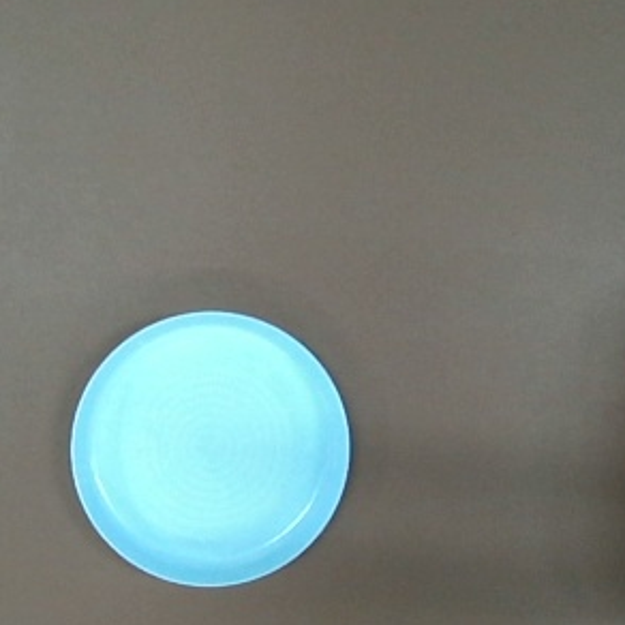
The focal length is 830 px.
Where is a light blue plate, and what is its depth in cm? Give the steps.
Location: (212, 422)
Edge pixels: (71, 449), (349, 449)
Apparent size = 349 - 71 = 278 px
Real size ~ 18.6 cm
Distance = focal length * real size / apparent size = 830 * 18.6 / 278 = 55.5 cm
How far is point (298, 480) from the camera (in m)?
0.575
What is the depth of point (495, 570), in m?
0.603
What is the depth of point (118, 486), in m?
0.564
